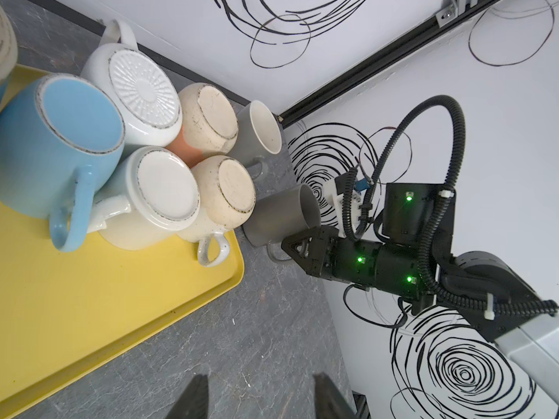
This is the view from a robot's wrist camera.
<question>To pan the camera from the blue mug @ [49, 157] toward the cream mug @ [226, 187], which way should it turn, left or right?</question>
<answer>Right.</answer>
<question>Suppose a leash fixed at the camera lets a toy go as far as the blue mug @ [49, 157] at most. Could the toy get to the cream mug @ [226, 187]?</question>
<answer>No.</answer>
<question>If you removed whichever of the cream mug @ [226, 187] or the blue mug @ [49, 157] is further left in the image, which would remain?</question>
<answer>The cream mug.</answer>
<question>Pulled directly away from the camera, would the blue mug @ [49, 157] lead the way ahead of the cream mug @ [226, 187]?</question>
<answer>No.</answer>
